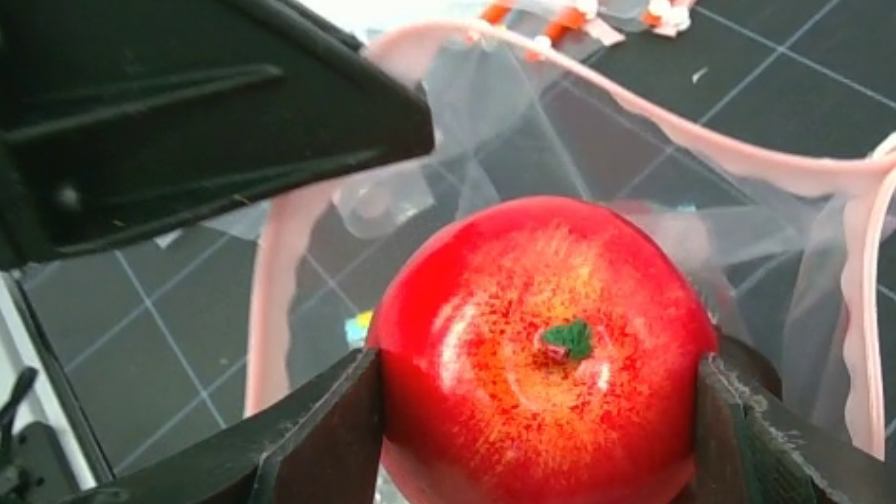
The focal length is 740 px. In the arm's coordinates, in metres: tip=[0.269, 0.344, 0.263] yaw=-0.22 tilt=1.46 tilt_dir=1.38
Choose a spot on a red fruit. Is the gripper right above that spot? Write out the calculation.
Red fruit: pixel (538, 334)
Going straight down, the gripper lands at: (538, 376)
Gap right in the picture ≈ 0.007 m
Gap up in the picture ≈ -0.004 m
Picture right, in the arm's axes = (cos(yaw), sin(yaw)) = (cos(-0.22), sin(-0.22)) = (0.976, -0.218)
Picture up, in the arm's axes = (-sin(yaw), cos(yaw)) = (0.218, 0.976)
Move = gap right × picture right + gap up × picture up = 0.007 × (0.976, -0.218) + (-0.004) × (0.218, 0.976) = (0.006, -0.005) m
Target = tip + move = (0.269, 0.344) + (0.006, -0.005) = (0.275, 0.339) m
Distance to move = √(0.006² + (-0.005)²) = 0.008 m
Lined up (within 0.02 m)? 0.008 < 0.02, so yes
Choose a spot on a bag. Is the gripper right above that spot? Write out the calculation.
Bag: pixel (504, 126)
Going straight down, the gripper lands at: (538, 376)
Gap right in the picture ≈ -0.005 m
Gap up in the picture ≈ 0.060 m
Picture right, in the arm's axes = (cos(yaw), sin(yaw)) = (cos(-0.22), sin(-0.22)) = (0.976, -0.218)
Picture up, in the arm's axes = (-sin(yaw), cos(yaw)) = (0.218, 0.976)
Move = gap right × picture right + gap up × picture up = -0.005 × (0.976, -0.218) + 0.060 × (0.218, 0.976) = (0.008, 0.060) m
Target = tip + move = (0.269, 0.344) + (0.008, 0.060) = (0.277, 0.404) m
Distance to move = √(0.008² + 0.060²) = 0.061 m
Lined up (within 0.02 m)? 0.061 ≥ 0.02, so no
